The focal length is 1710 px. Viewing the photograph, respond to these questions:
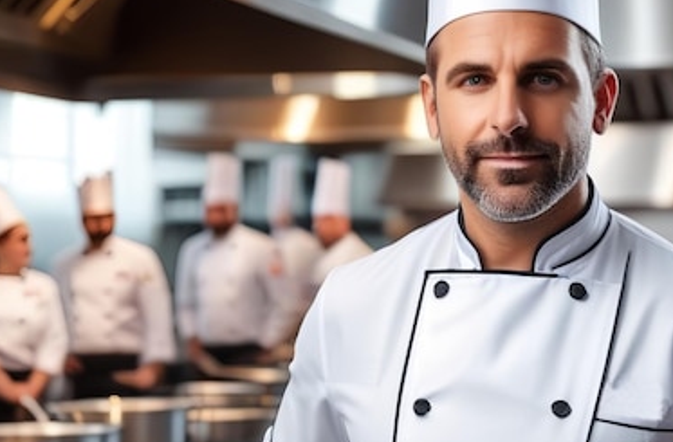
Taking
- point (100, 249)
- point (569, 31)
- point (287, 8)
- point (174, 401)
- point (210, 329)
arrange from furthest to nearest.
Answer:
point (210, 329) → point (100, 249) → point (174, 401) → point (287, 8) → point (569, 31)

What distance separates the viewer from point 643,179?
5284 millimetres

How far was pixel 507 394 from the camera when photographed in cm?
173

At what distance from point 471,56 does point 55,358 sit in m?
2.97

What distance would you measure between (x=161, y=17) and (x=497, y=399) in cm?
298

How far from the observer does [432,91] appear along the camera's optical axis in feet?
5.77

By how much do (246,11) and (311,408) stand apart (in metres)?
2.49

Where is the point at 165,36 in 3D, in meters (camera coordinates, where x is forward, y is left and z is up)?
(4.56, 0.46, 0.49)

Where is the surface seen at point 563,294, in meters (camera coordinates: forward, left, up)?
(1.73, -0.23, -0.08)

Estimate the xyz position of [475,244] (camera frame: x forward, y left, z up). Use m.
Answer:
(1.79, -0.15, -0.02)

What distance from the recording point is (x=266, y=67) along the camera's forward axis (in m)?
4.28

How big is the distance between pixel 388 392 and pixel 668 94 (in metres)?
3.51

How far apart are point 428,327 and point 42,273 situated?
3.15m

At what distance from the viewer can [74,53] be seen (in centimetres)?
453

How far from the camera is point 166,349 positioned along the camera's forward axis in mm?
5235

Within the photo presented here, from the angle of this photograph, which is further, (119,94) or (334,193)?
(334,193)

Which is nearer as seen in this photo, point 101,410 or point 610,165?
point 101,410

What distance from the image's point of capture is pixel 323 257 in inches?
246

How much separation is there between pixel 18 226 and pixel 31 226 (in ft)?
2.06

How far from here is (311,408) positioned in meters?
1.84

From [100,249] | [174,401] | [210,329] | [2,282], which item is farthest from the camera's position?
[210,329]

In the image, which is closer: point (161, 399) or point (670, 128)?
point (161, 399)

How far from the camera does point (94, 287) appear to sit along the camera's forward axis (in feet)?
17.2
